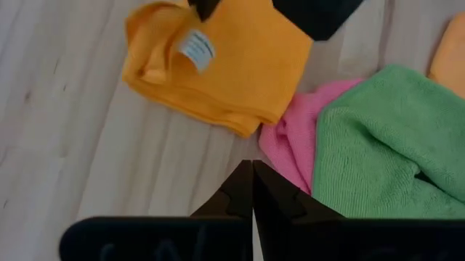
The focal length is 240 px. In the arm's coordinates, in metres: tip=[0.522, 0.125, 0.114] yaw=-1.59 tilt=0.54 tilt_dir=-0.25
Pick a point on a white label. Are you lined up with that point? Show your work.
White label: pixel (196, 48)
Going straight down, the gripper lands at: (228, 173)
Offset right in the picture ≈ -0.031 m
Offset up in the picture ≈ 0.088 m
Picture right, in the arm's axes = (cos(yaw), sin(yaw)) = (cos(-1.59), sin(-1.59)) = (-0.019, -1.000)
Picture up, in the arm's axes = (-sin(yaw), cos(yaw)) = (1.000, -0.019)
Move = offset right · picture right + offset up · picture up = -0.031 · (-0.019, -1.000) + 0.088 · (1.000, -0.019) = (0.089, 0.029) m
Target = tip + move = (0.522, 0.125) + (0.089, 0.029) = (0.611, 0.154) m
Length of the move = √(0.089² + 0.029²) = 0.094 m
Lined up (within 0.02 m)? 0.094 ≥ 0.02, so no
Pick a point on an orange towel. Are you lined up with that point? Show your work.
Orange towel: pixel (229, 85)
Going straight down, the gripper lands at: (228, 173)
Offset right in the picture ≈ -0.002 m
Offset up in the picture ≈ 0.075 m
Picture right, in the arm's axes = (cos(yaw), sin(yaw)) = (cos(-1.59), sin(-1.59)) = (-0.019, -1.000)
Picture up, in the arm's axes = (-sin(yaw), cos(yaw)) = (1.000, -0.019)
Move = offset right · picture right + offset up · picture up = -0.002 · (-0.019, -1.000) + 0.075 · (1.000, -0.019) = (0.075, 0.001) m
Target = tip + move = (0.522, 0.125) + (0.075, 0.001) = (0.597, 0.126) m
Length of the move = √(0.075² + 0.001²) = 0.075 m
Lined up (within 0.02 m)? 0.075 ≥ 0.02, so no
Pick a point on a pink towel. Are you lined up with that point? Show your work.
Pink towel: pixel (286, 141)
Going straight down, the gripper lands at: (228, 173)
Offset right in the picture ≈ 0.049 m
Offset up in the picture ≈ 0.028 m
Picture right, in the arm's axes = (cos(yaw), sin(yaw)) = (cos(-1.59), sin(-1.59)) = (-0.019, -1.000)
Picture up, in the arm's axes = (-sin(yaw), cos(yaw)) = (1.000, -0.019)
Move = offset right · picture right + offset up · picture up = 0.049 · (-0.019, -1.000) + 0.028 · (1.000, -0.019) = (0.027, -0.050) m
Target = tip + move = (0.522, 0.125) + (0.027, -0.050) = (0.549, 0.075) m
Length of the move = √(0.027² + (-0.050)²) = 0.057 m
Lined up (within 0.02 m)? 0.057 ≥ 0.02, so no
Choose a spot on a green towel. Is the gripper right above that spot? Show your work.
Green towel: pixel (389, 176)
Going straight down, the gripper lands at: (228, 173)
Offset right in the picture ≈ 0.137 m
Offset up in the picture ≈ -0.003 m
Picture right, in the arm's axes = (cos(yaw), sin(yaw)) = (cos(-1.59), sin(-1.59)) = (-0.019, -1.000)
Picture up, in the arm's axes = (-sin(yaw), cos(yaw)) = (1.000, -0.019)
Move = offset right · picture right + offset up · picture up = 0.137 · (-0.019, -1.000) + (-0.003) · (1.000, -0.019) = (-0.006, -0.137) m
Target = tip + move = (0.522, 0.125) + (-0.006, -0.137) = (0.516, -0.012) m
Length of the move = √((-0.006)² + (-0.137)²) = 0.137 m
Lined up (within 0.02 m)? 0.137 ≥ 0.02, so no
